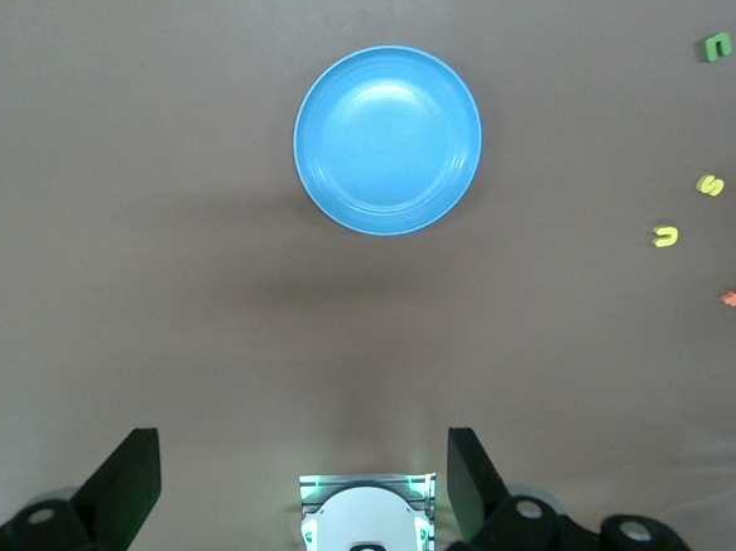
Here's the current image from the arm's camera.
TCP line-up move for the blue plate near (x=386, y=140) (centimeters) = 6.5 to the right, then 15.2 up
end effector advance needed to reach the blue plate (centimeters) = 38.0
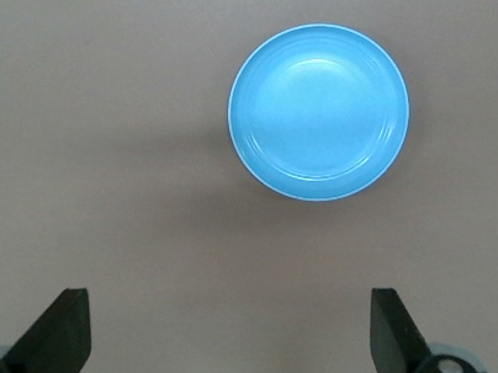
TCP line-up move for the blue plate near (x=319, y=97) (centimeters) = 7.5 to the right, then 5.3 up
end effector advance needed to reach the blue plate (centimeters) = 37.8
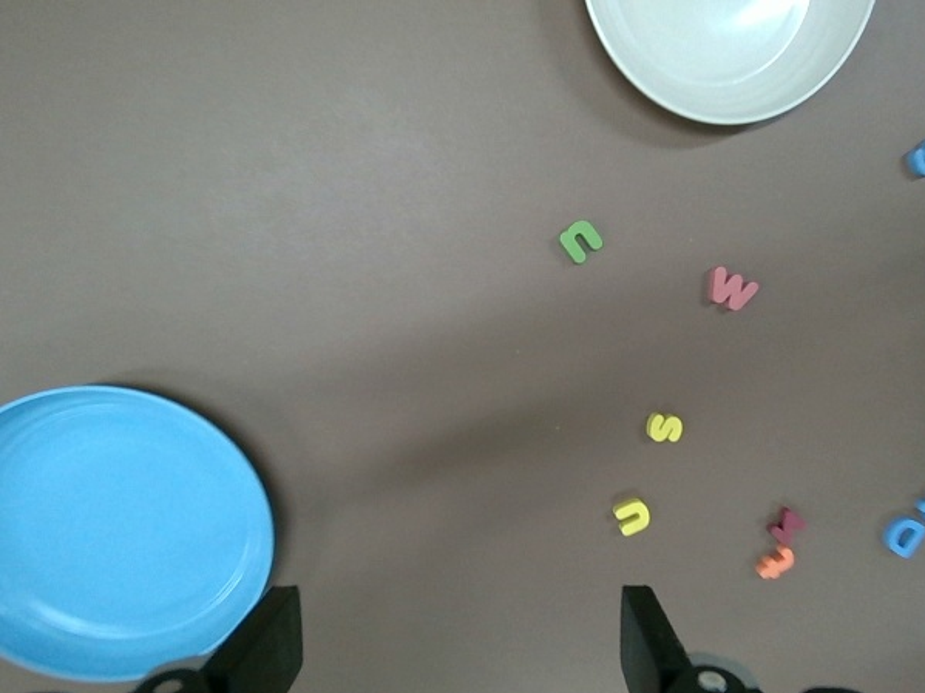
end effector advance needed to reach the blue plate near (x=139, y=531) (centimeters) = 21.9
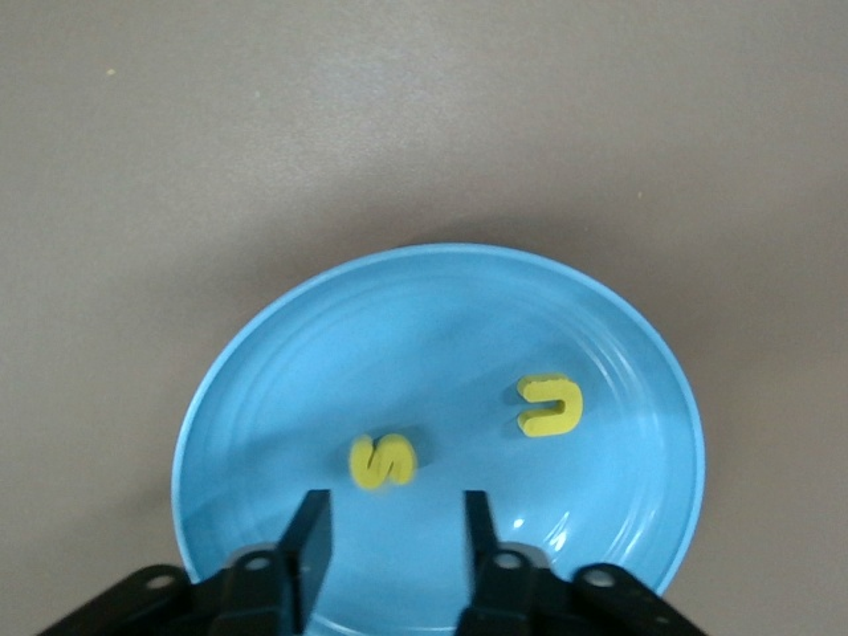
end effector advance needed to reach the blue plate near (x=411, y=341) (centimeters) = 3.0
